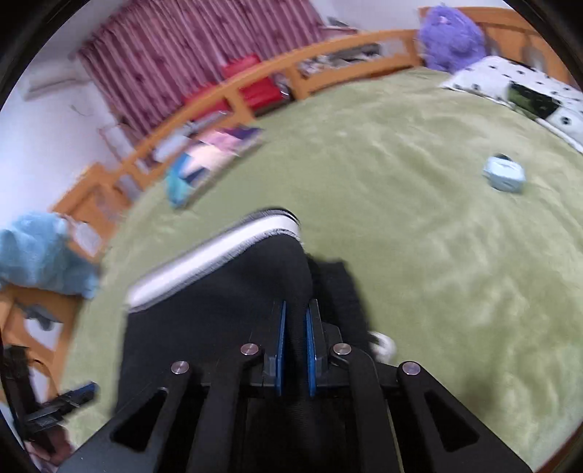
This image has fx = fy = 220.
Query: depth check: the spot at pixel 439,377 vs the spot at pixel 423,182, which is farther
Result: spot at pixel 423,182
Query: So how far away from us is the spot at pixel 384,193 in this picture? Give it in metres. No need to be exact. Just the number.
Result: 0.29
Query: Determine whether the spot at pixel 438,358 is positioned farther from the camera than the spot at pixel 446,173. Yes or no?
Result: No.
Query: Report the depth value at the spot at pixel 469,147. Give it in metres. No need to be exact. Just the number.
Result: 0.28
Query: The spot at pixel 446,173 and the spot at pixel 469,147: distance? Give it in metres. No need to be exact. Just the number.
Result: 0.11
Query: Estimate depth: the spot at pixel 106,303. Give it in metres. No need to be exact. Just the number.
Result: 0.47
